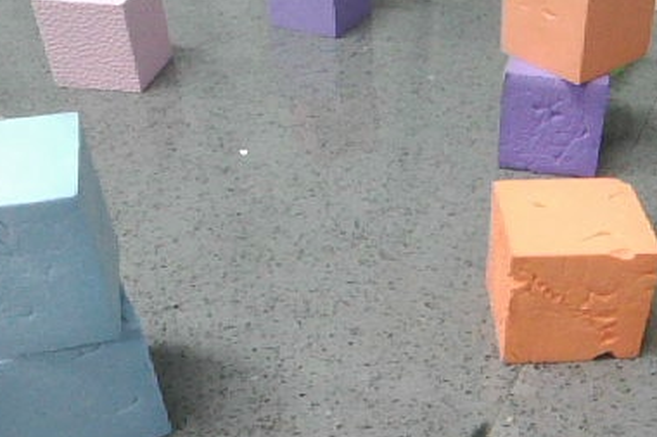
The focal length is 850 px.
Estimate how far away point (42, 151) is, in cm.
28.4
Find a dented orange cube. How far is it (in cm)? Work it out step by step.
Pixel: (576, 254)
Edges: (572, 180), (576, 360)
Apparent size = √((576 - 572)² + (360 - 180)²) = 180 px
Actual size ≈ 8.0 cm
Distance from the camera = focal length × actual size / apparent size = 850 × 8.0 / 180 = 37.8 cm
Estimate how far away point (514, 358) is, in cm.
37.8
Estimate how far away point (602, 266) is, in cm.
34.9
